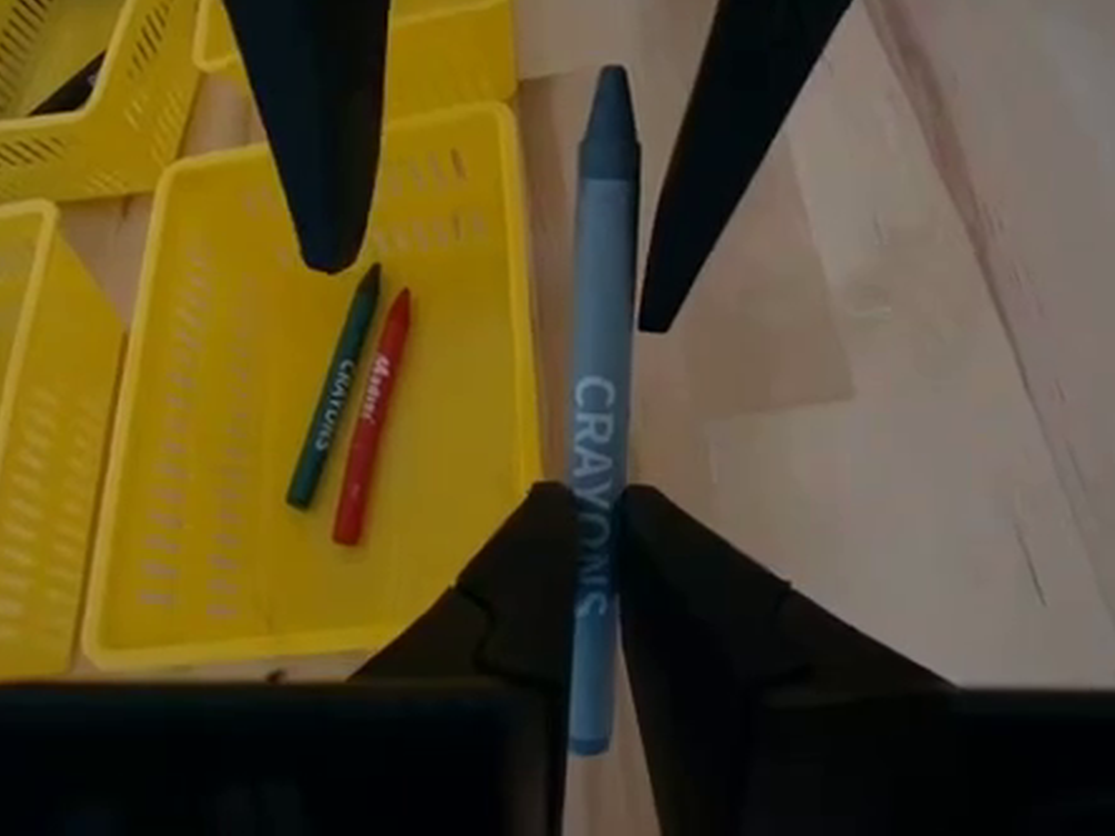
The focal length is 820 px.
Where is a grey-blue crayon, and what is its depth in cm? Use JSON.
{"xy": [595, 384], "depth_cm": 10.2}
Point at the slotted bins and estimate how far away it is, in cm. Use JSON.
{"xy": [240, 509], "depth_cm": 25.2}
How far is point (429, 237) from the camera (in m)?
0.279
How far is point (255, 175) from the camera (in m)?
0.253
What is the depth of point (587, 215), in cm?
10.0
